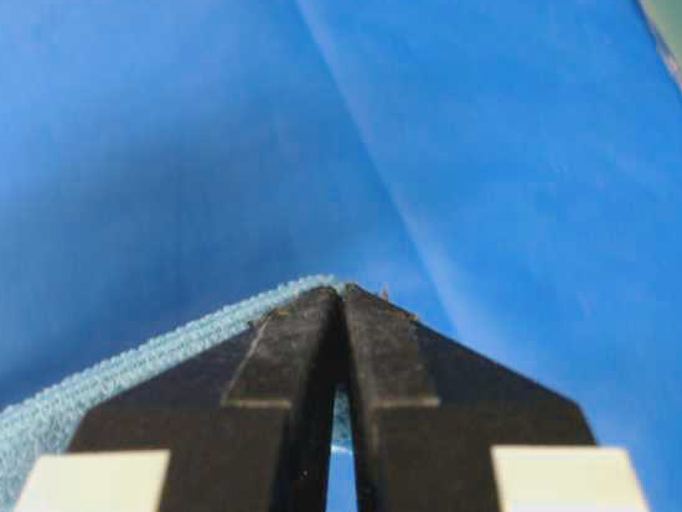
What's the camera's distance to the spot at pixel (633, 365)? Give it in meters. 0.334
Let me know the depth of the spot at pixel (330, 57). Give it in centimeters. 35.6
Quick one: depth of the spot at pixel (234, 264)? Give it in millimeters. 332
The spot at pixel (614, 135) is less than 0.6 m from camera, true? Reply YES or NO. YES
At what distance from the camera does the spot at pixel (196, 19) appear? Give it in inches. 14.0
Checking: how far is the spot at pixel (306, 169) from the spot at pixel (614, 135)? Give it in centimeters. 13.8
